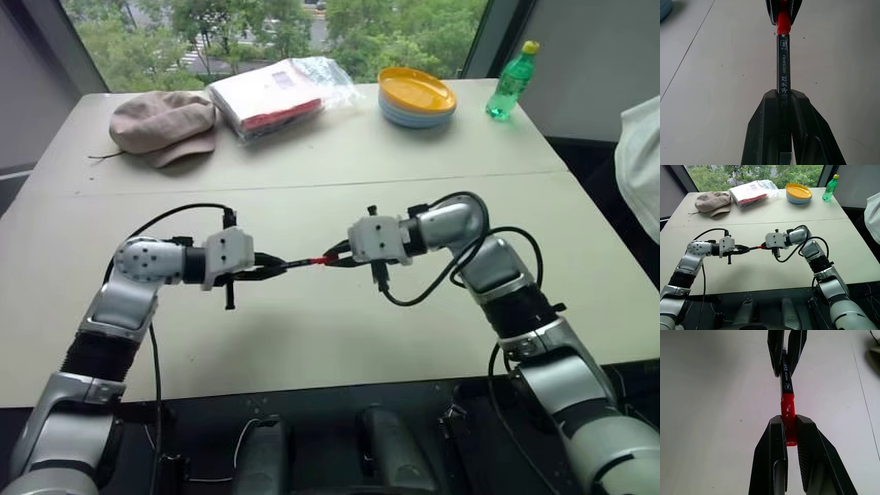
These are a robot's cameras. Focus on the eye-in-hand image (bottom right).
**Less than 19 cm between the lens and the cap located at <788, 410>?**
yes

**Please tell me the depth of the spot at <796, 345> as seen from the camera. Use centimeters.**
Close to 13.0 cm.

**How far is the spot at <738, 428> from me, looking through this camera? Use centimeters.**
It's roughly 15.5 cm from the lens.

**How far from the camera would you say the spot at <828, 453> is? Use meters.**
Roughly 0.062 m.

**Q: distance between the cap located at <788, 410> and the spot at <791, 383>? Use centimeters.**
It comes to 3.0 cm.

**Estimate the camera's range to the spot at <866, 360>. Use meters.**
0.331 m or so.

